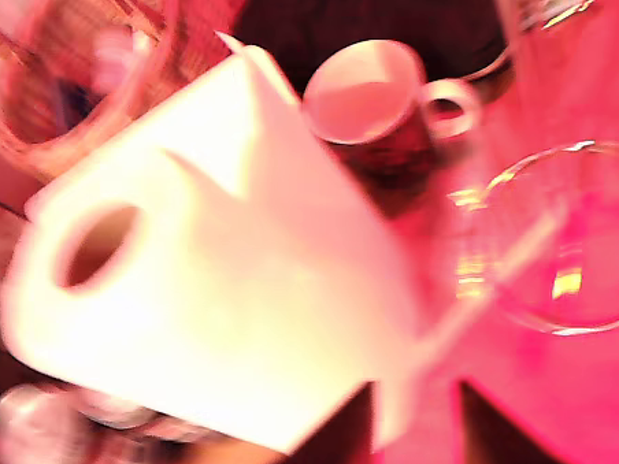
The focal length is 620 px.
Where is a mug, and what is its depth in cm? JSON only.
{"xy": [367, 99], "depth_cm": 43.3}
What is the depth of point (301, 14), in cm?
49.3
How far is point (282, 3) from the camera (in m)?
0.503
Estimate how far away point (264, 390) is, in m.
0.296
